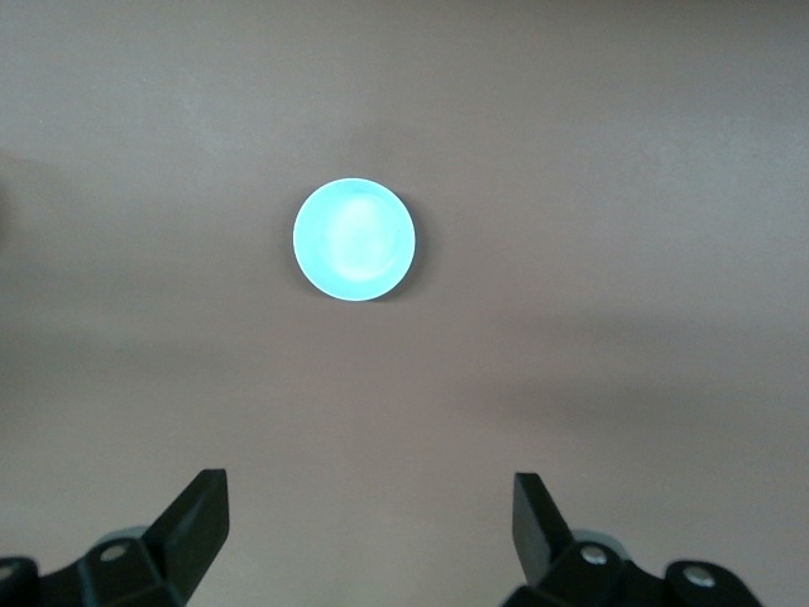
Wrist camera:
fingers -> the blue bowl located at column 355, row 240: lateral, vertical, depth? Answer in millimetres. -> Move 41 millimeters left, 86 millimeters up and 367 millimeters forward.
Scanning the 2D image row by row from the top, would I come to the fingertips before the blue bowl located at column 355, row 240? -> No.
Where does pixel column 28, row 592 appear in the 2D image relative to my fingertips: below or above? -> Pixel column 28, row 592 appears below the fingertips in the 2D image.
